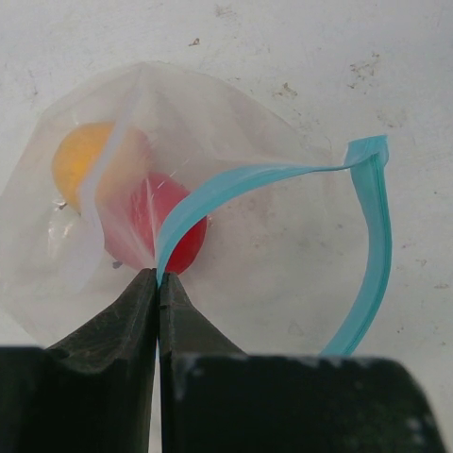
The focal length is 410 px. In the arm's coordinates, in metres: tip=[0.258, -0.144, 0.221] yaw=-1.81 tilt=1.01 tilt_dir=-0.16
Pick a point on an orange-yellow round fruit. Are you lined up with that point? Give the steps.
Orange-yellow round fruit: pixel (80, 148)
Where the gripper would land if it went straight down: (200, 279)
Offset right in the image ≈ -0.088 m
Offset up in the image ≈ 0.100 m
Image right, in the arm's axes = (cos(yaw), sin(yaw)) = (cos(-1.81), sin(-1.81)) = (-0.237, -0.972)
Image up, in the arm's axes = (-sin(yaw), cos(yaw)) = (0.972, -0.237)
Move = offset right × image right + offset up × image up = -0.088 × (-0.237, -0.972) + 0.100 × (0.972, -0.237) = (0.118, 0.062) m
Target = tip + move = (0.258, -0.144) + (0.118, 0.062) = (0.376, -0.082) m
Length of the move = √(0.118² + 0.062²) = 0.133 m
Lined up (within 0.02 m)? 0.133 ≥ 0.02, so no
